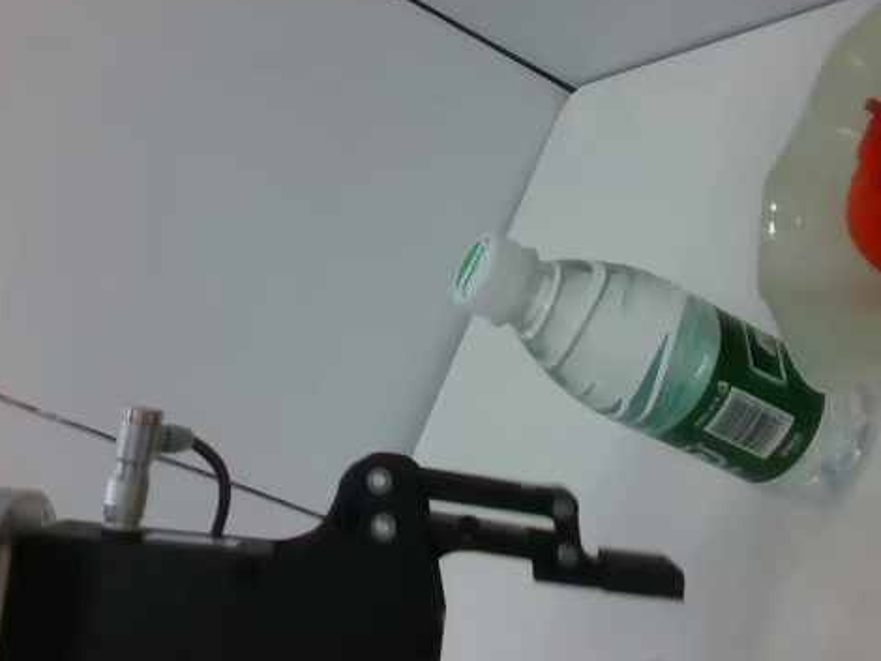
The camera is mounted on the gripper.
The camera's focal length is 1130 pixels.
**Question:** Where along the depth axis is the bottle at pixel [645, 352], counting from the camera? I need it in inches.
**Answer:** 17.0 inches.

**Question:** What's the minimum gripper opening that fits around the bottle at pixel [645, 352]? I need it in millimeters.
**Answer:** 57 millimeters.

